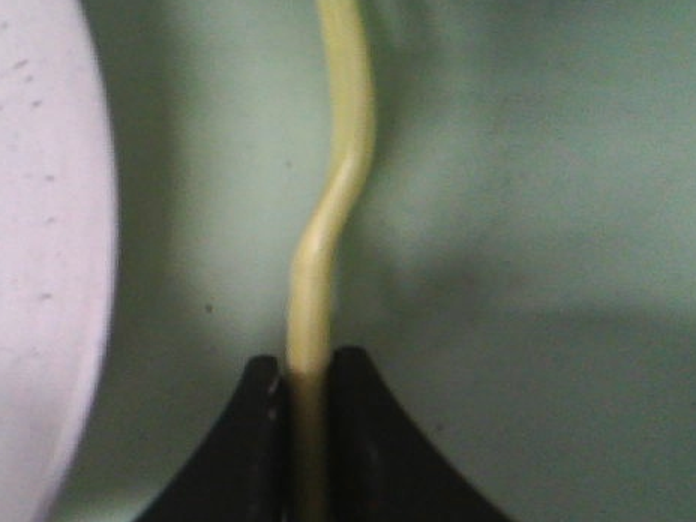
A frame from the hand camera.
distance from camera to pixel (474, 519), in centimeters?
7.3
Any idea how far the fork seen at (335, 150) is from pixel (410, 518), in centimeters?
7.1
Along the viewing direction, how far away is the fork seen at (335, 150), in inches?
5.0
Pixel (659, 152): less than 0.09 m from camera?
nope
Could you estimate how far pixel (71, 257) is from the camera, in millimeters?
121
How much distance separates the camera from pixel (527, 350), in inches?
5.2
